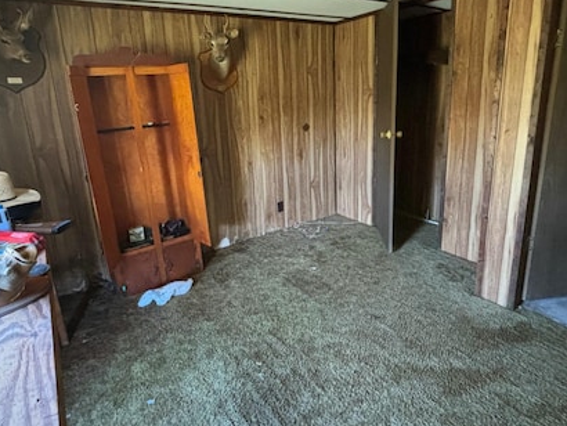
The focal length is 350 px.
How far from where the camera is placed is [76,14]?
231cm

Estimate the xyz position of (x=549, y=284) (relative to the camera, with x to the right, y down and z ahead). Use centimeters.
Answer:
(166, 43, 227)

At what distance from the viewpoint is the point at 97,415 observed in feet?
5.49

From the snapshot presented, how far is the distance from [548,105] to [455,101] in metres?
0.95

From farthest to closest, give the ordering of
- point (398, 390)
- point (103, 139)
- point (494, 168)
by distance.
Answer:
point (103, 139)
point (494, 168)
point (398, 390)

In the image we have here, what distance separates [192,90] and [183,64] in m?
0.47

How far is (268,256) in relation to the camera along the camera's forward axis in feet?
10.4

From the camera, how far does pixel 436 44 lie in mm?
3320

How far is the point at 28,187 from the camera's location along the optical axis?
2.43m

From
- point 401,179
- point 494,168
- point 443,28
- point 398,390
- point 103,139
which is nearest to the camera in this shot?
point 398,390

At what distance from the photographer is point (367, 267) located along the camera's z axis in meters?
2.88

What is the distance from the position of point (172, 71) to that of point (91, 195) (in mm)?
1056

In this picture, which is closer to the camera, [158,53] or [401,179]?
[158,53]

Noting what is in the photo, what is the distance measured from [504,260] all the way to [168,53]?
283 centimetres

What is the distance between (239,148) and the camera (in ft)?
10.8

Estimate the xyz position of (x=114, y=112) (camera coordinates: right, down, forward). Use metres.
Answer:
(-1.25, -0.75, 2.54)

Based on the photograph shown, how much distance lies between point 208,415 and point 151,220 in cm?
149

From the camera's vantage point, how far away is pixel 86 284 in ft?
8.95

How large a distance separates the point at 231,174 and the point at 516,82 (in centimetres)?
229

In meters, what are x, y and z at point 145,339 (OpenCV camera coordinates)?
(-0.82, 0.73, 2.16)

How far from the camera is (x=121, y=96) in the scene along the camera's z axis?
8.34 feet

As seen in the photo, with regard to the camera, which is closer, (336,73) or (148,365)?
(148,365)

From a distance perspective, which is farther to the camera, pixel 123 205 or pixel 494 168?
pixel 123 205
